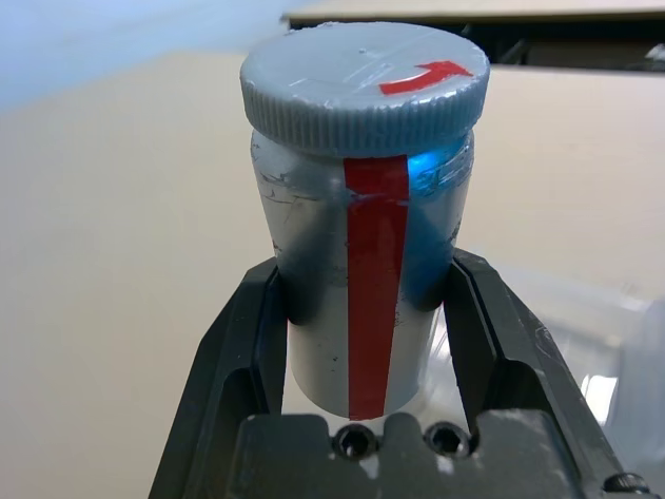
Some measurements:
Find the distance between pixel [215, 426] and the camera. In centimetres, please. 7.0 centimetres
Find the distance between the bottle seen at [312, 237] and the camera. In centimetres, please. 8.9 centimetres
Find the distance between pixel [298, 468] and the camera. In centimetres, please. 5.7 centimetres
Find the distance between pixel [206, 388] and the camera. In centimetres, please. 7.6 centimetres
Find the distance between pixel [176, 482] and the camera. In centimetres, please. 6.1 centimetres
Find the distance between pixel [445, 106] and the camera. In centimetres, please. 7.2 centimetres
